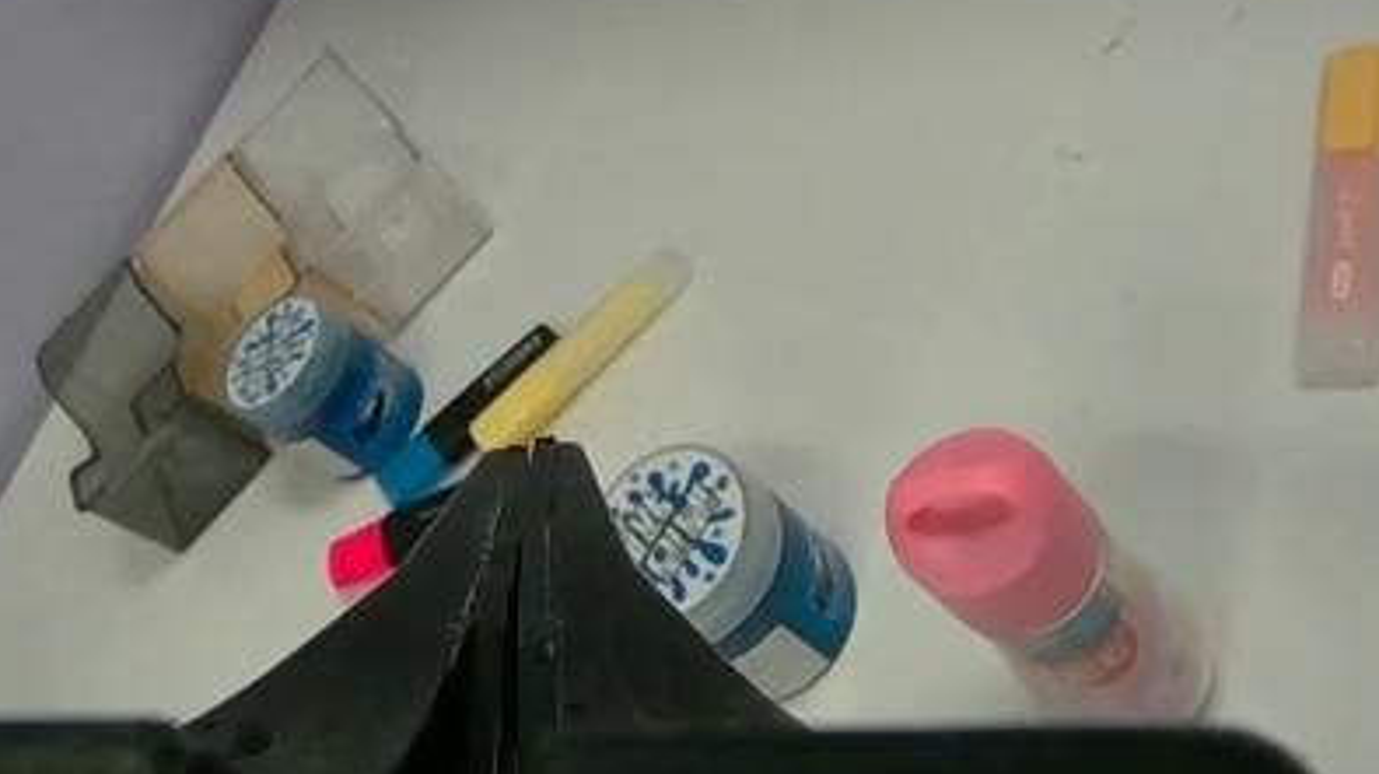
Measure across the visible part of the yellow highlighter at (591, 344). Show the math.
True size ~ 11.9 cm
Endpoints: (486, 450), (681, 254)
Apparent size = sqrt((681 - 486)**2 + (450 - 254)**2) = 276 px
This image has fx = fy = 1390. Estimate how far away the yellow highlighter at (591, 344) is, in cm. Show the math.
Distance = focal length * true size / apparent size = 1390 * 11.9 / 276 = 59.9 cm
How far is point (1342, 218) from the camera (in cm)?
41.5
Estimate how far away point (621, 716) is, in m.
0.08
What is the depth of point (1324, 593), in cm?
37.4
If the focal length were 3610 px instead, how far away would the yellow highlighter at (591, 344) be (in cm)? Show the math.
Distance = focal length * true size / apparent size = 3610 * 11.9 / 276 = 155.6 cm
